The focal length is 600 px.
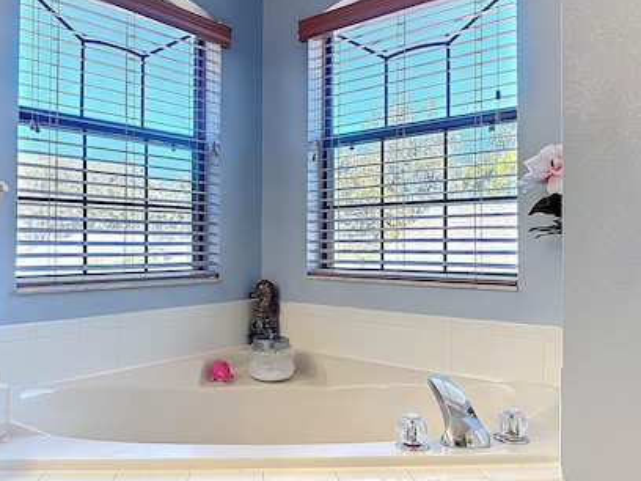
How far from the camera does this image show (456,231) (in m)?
2.38

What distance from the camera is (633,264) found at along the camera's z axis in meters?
1.24

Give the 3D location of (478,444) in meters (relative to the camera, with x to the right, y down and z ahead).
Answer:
(0.37, 0.48, 1.45)

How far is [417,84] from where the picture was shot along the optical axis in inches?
98.3

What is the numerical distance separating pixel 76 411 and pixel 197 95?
144 cm

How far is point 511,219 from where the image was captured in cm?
225

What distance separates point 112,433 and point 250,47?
1845 millimetres

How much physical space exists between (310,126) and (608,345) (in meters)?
1.79

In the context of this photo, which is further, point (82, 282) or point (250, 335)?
point (250, 335)

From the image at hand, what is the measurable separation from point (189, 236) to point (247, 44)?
3.20ft

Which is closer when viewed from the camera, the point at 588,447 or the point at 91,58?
the point at 588,447

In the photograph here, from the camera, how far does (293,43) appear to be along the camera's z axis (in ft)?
9.26

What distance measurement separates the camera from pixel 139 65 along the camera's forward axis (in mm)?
2413

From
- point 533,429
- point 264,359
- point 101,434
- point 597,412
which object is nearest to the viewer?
point 597,412

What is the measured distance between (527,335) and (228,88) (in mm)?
1652

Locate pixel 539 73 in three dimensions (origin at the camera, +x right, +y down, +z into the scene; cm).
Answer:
(76, -59, 218)

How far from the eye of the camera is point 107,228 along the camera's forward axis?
7.46 feet

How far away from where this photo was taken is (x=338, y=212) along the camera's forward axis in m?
2.71

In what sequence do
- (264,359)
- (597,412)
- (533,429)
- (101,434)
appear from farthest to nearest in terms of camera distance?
(264,359) > (101,434) > (533,429) > (597,412)

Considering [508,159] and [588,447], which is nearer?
[588,447]

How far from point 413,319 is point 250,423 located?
77 cm

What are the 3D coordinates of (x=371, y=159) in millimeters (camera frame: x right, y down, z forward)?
(215, -351, 2618)

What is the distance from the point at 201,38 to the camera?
260 centimetres
